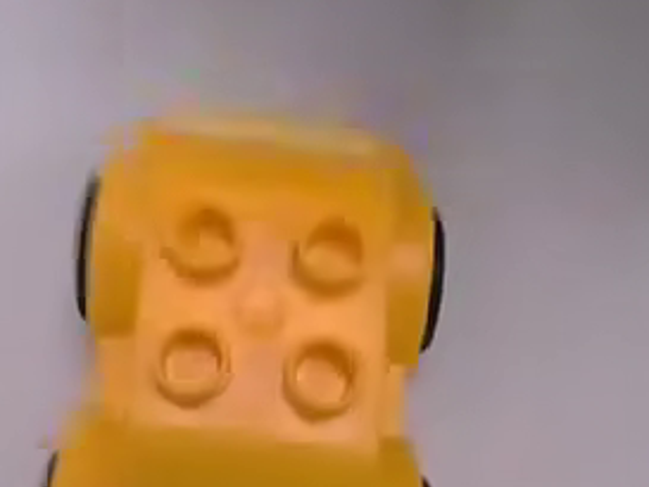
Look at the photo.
Please compute the straight-line distance between the upright car at pixel x=255, y=443 and the spot at x=638, y=473. Tell me briefly.
Answer:
My estimate is 87 mm.
The upright car at pixel x=255, y=443 or the spot at x=512, y=324: which one is farther away from the camera? Tell me briefly.
Answer:
I'd go with the spot at x=512, y=324.
Is the spot at x=638, y=473 at less than 71 mm from the camera?
Answer:
No.
What distance is the spot at x=317, y=371 from the camera at? Tell me briefly.
Answer:
It's roughly 124 mm from the lens.
The spot at x=317, y=371 from the spot at x=521, y=36, distance? Tell me briefly.
Answer:
~110 mm
